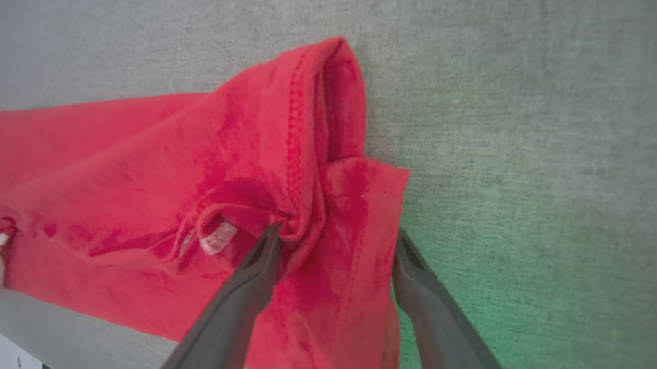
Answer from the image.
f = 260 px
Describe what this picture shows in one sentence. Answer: A dark two-fingered gripper is positioned over a crumpled red piece of fabric lying on a grey-green surface.
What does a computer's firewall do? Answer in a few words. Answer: Filters network traffic
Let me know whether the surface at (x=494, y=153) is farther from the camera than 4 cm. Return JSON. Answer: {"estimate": true}
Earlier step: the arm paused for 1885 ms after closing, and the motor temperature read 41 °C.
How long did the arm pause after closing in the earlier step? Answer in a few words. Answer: 1885 ms
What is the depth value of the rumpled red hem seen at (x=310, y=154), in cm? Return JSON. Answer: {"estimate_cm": 8.6}
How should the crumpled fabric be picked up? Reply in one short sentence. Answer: Pinch a single edge gently and lift it slowly so the folds can fall open.
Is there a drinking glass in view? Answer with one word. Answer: No
